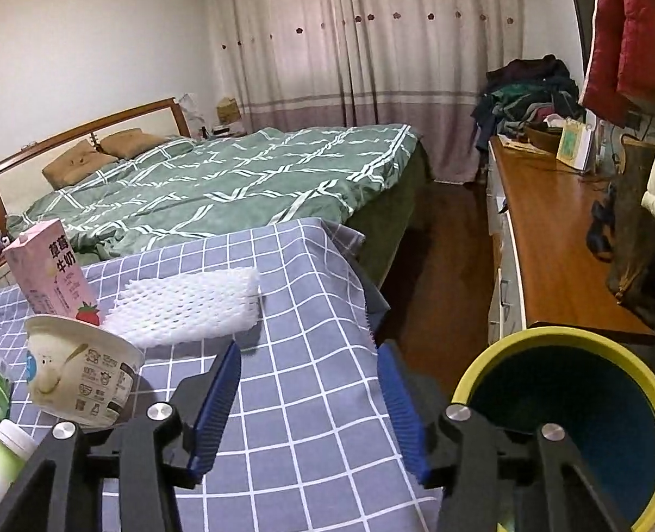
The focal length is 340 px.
**Question:** How far into the scene is the surface at [226, 209], counting from the camera?
A) 0.96 m B) 1.94 m
**Answer:** A) 0.96 m

**Question:** depth from camera for the surface at [145, 454]
A) 0.03 m B) 0.04 m C) 0.06 m
**Answer:** C) 0.06 m

**Question:** Given 1 m, is the surface at [245, 53] nearer the camera than that?
A) No B) Yes
**Answer:** A) No

**Question:** How much distance separates the camera from the surface at [487, 129]?
A) 4.86 m B) 1.73 m C) 2.90 m D) 8.15 m
**Answer:** B) 1.73 m

**Question:** Find the depth of the surface at [379, 100].
A) 4.05 m B) 6.48 m C) 2.52 m
**Answer:** C) 2.52 m

**Question:** Give the 3D distance separating the surface at [379, 100] and the surface at [284, 399].
A) 1.47 m B) 5.28 m C) 2.79 m D) 10.01 m
**Answer:** C) 2.79 m

**Question:** How far is the surface at [245, 53] away from the surface at [145, 454]?
A) 5.13 m B) 11.39 m C) 7.64 m D) 3.44 m
**Answer:** D) 3.44 m

**Question:** What's the depth of the surface at [542, 152] in this frame?
A) 2.30 m B) 1.28 m
**Answer:** B) 1.28 m

